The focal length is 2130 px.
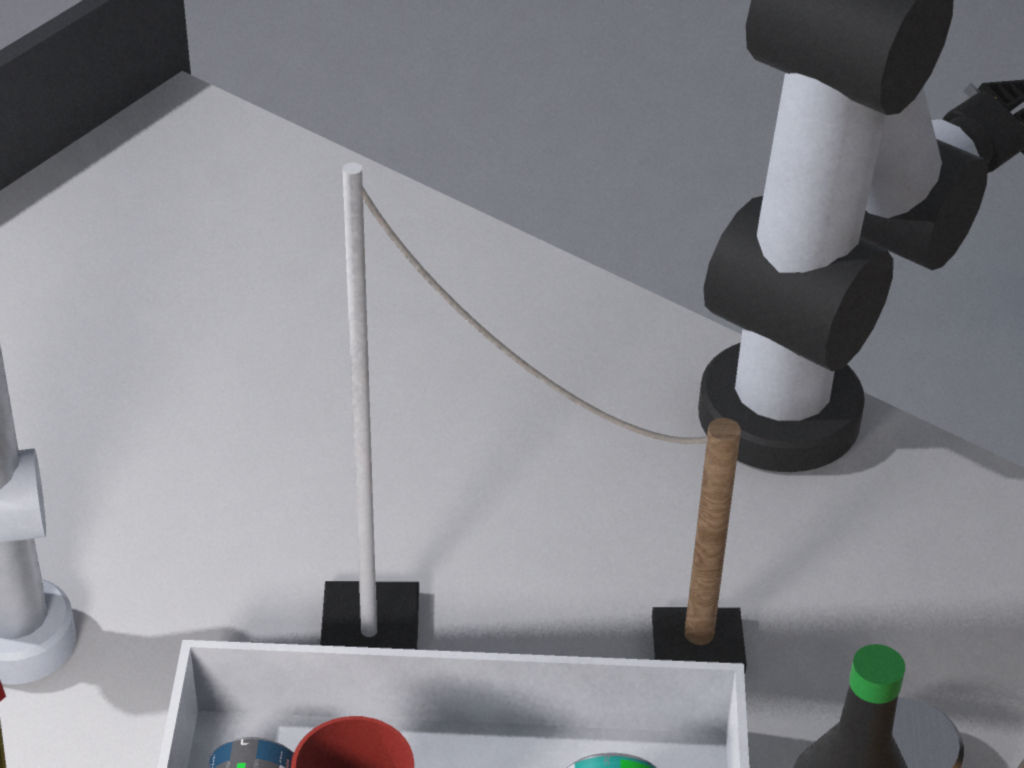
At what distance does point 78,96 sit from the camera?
80.94 inches

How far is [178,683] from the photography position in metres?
1.49

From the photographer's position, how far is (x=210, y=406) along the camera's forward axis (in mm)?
1808

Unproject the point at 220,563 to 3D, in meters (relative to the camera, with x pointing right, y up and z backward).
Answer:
(-0.229, -0.141, -1.676)

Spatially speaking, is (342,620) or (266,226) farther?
(266,226)

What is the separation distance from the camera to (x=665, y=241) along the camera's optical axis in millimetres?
3330

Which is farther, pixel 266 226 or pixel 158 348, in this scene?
pixel 266 226

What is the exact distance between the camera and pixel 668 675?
59.74 inches

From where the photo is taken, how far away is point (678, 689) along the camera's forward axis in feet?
5.01

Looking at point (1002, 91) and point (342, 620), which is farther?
point (1002, 91)

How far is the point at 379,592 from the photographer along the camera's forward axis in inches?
64.47

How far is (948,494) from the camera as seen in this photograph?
1.75 metres

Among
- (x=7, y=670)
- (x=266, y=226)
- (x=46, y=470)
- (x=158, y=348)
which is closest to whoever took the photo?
(x=7, y=670)

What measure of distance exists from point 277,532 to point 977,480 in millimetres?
576

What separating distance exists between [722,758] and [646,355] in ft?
1.45

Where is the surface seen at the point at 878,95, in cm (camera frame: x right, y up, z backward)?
(26.1, 20.6, -152.0)

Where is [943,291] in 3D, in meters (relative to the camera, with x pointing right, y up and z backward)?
(0.659, 0.141, -3.255)

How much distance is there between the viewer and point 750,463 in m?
1.76

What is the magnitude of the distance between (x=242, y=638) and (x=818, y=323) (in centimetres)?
50.4

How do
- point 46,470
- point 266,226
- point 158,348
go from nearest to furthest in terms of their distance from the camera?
point 46,470, point 158,348, point 266,226

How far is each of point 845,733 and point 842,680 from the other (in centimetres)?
35.2

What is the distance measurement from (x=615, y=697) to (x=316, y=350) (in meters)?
0.48

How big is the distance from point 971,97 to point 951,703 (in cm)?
63.5
